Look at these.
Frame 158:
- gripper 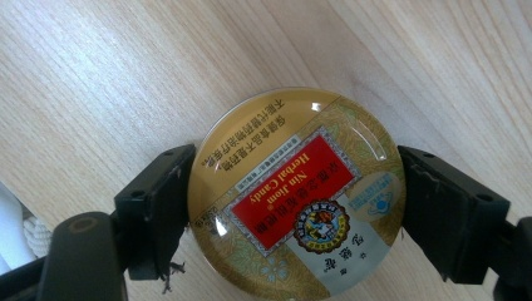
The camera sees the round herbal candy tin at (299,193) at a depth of 8 cm.
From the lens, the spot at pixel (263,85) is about 10 cm away.
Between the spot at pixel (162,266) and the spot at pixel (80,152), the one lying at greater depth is the spot at pixel (80,152).
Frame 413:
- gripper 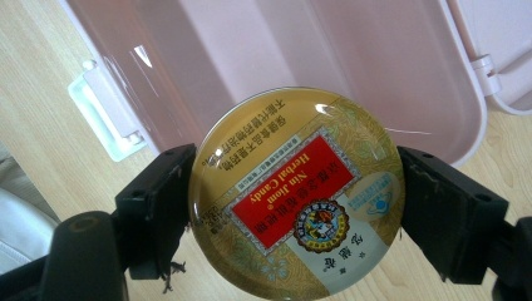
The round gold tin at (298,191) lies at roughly 8 cm from the camera.
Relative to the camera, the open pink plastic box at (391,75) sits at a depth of 19 cm.
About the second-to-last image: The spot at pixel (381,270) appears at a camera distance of 12 cm.
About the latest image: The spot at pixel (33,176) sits 24 cm from the camera.
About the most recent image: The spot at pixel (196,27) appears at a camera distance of 23 cm.
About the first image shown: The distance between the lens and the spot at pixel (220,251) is 8 cm.
